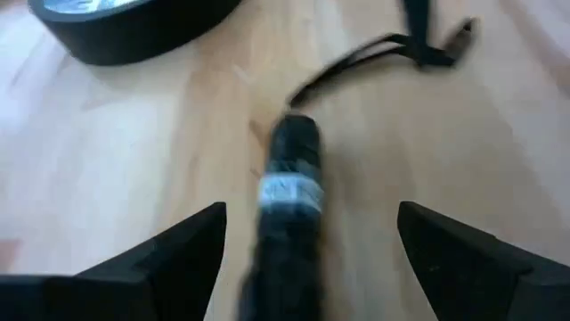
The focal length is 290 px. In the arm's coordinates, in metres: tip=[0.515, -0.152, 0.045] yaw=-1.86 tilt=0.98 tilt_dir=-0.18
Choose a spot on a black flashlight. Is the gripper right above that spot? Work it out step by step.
Black flashlight: pixel (291, 193)
Where the gripper would land: (316, 224)
Error right in the image ~ -0.009 m
Error up in the image ~ 0.013 m
Image right, in the arm's axes = (cos(yaw), sin(yaw)) = (cos(-1.86), sin(-1.86)) = (-0.285, -0.958)
Image up, in the arm's axes = (-sin(yaw), cos(yaw)) = (0.958, -0.285)
Move = error right * image right + error up * image up = -0.009 * (-0.285, -0.958) + 0.013 * (0.958, -0.285) = (0.015, 0.005) m
Goal = tip + move = (0.515, -0.152) + (0.015, 0.005) = (0.530, -0.147) m
Length of the move = sqrt(0.015**2 + 0.005**2) = 0.016 m
Lined up (within 0.02 m)? 0.016 < 0.02, so yes
